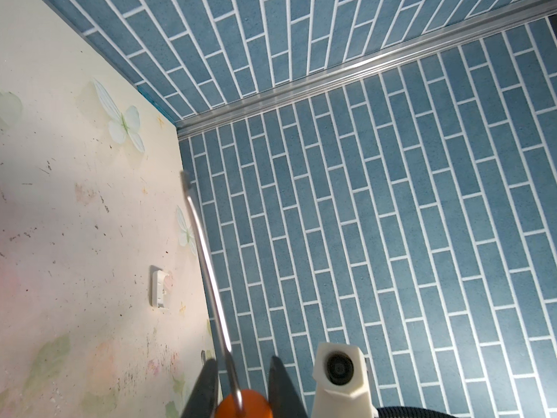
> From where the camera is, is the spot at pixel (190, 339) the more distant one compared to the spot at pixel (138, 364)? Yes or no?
Yes
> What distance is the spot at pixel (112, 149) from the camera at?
13 in
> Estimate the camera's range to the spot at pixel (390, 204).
24 in
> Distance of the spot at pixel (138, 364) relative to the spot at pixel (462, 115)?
29 in
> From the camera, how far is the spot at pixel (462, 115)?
24 in
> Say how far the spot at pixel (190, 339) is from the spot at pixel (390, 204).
20 in
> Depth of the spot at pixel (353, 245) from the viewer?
23 in
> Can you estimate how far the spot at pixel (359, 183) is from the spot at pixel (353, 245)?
5 in
